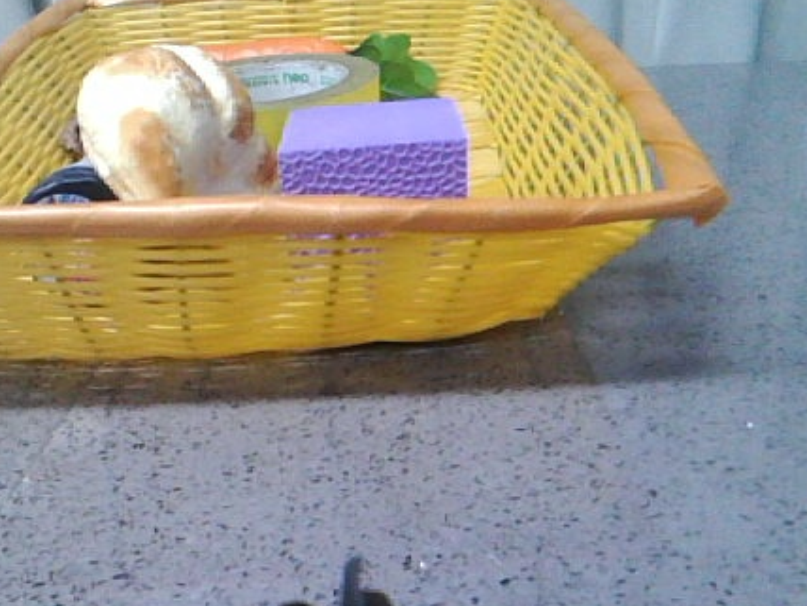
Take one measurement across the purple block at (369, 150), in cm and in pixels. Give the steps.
Physical size ≈ 5.9 cm
Edges: (279, 153), (467, 147)
Size in the image = sqrt((467 - 279)^2 + (153 - 147)^2) = 188 px
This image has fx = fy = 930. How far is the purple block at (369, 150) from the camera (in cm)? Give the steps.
Depth = focal length * physical size / size in the image = 930 * 5.9 / 188 = 29.2 cm
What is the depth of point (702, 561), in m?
0.22
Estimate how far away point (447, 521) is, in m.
0.24
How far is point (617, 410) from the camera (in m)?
0.28
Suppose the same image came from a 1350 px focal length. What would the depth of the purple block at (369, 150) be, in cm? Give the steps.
Depth = focal length * physical size / size in the image = 1350 * 5.9 / 188 = 42.4 cm
